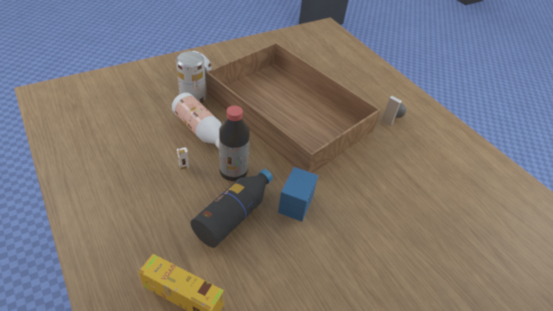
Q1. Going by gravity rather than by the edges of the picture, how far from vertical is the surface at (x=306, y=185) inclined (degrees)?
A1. 90

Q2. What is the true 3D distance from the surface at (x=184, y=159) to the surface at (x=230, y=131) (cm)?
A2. 14.6

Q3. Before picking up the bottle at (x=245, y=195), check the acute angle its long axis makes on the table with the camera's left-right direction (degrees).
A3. 53

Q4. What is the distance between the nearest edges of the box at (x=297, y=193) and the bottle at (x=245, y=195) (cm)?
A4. 3.4

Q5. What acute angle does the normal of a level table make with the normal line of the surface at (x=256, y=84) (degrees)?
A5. 0

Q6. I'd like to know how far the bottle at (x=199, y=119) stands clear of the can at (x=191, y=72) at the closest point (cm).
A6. 0.8

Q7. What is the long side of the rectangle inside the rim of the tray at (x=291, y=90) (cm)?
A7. 36.2

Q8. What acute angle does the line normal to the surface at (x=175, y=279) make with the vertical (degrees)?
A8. 0

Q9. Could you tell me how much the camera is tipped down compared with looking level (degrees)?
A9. 46

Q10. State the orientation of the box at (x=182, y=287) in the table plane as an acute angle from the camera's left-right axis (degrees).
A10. 26

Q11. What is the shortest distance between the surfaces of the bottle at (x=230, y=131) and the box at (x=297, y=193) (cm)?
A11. 10.0

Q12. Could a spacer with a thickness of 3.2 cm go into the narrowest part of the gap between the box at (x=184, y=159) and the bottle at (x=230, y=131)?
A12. yes

